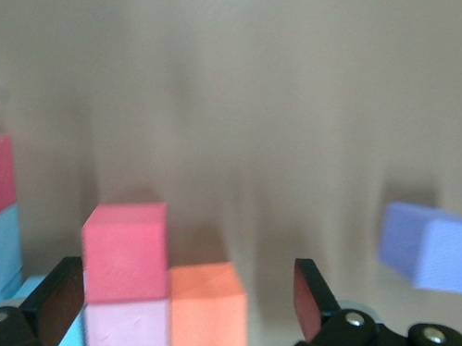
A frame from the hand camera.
[request] Gripper's trailing side when heading for the reddish-pink block at (125, 253), camera view: left or right?
[reply] right
[request] If one arm comes in from the left edge of the photo and another from the right, which arm is nearer to the reddish-pink block at (125, 253), right or left?
[reply] left
[request] To approach the pink block at (125, 331) from its side facing away from the gripper, should you come in from the left or right, in the camera's view?
[reply] left
